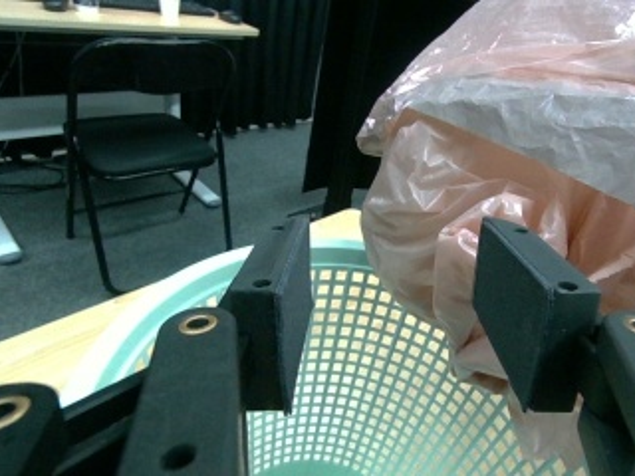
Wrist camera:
Is the point at column 106, row 238 nearer to the point the photo was taken from than the point at column 429, row 433?

no

Need depth of the point at column 260, row 294 from the camera. I need it in m.

0.078m, roughly.

Quick one: depth of the point at column 620, row 421, in m?

0.059m.

Guess how far the point at column 209, row 407 is from the lens. I need it in m.

Depth: 0.057m.

